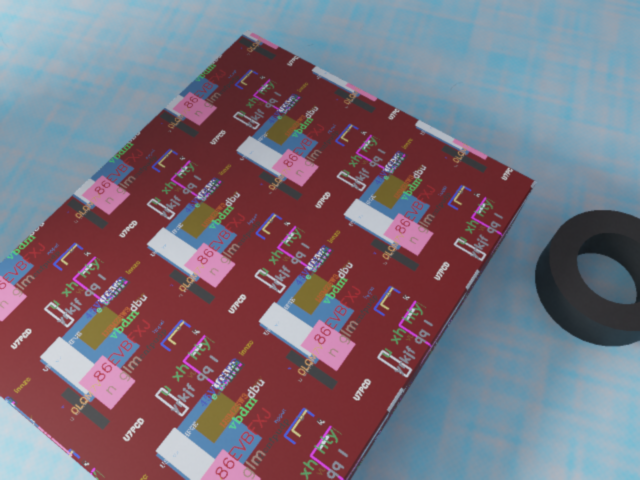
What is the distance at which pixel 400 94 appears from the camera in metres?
0.312

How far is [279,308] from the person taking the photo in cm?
21.0

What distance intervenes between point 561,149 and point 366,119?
0.358 ft

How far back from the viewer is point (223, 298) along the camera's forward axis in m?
0.212

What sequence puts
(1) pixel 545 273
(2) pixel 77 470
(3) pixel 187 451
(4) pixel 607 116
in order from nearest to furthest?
(3) pixel 187 451 → (2) pixel 77 470 → (1) pixel 545 273 → (4) pixel 607 116

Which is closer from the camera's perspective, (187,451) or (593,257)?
(187,451)

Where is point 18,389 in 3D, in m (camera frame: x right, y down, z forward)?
(-0.099, 0.049, 0.197)

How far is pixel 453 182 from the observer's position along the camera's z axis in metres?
0.235

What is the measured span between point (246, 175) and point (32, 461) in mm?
136

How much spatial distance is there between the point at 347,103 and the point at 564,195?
0.113 meters

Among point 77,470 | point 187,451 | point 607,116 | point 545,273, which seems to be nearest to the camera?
point 187,451

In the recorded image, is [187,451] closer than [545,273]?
Yes

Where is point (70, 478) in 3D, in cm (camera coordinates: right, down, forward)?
(-9.3, 8.9, 22.4)

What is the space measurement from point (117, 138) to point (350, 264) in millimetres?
150

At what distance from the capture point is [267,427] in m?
0.191

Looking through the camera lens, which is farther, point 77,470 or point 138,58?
point 138,58

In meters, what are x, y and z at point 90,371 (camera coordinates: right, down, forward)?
(-0.076, 0.044, 0.200)

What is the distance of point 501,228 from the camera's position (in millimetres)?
225

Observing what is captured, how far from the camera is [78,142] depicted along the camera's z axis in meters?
0.298

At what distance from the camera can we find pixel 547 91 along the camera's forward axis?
0.313 meters

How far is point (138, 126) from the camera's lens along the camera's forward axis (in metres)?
0.303
